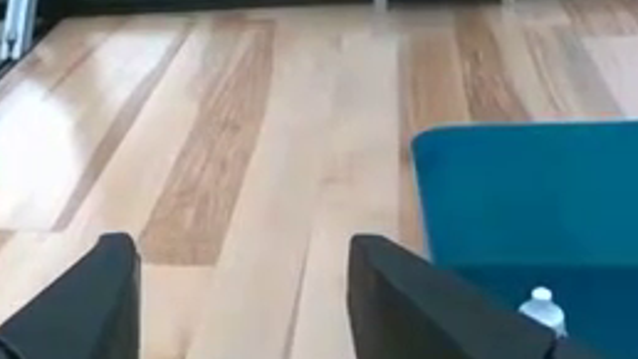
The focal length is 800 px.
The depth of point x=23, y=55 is 66 cm.
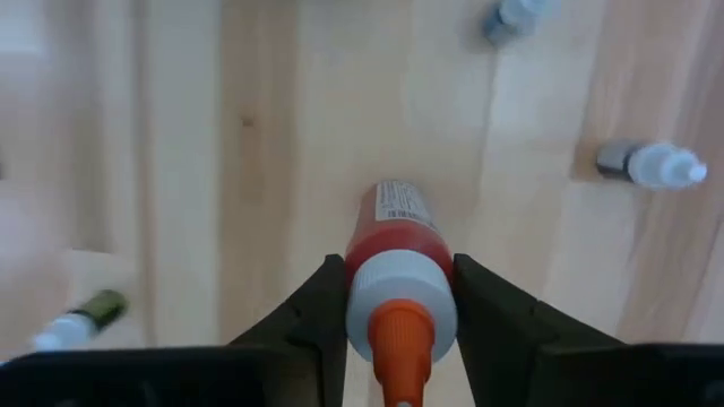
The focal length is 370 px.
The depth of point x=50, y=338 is 17 cm.
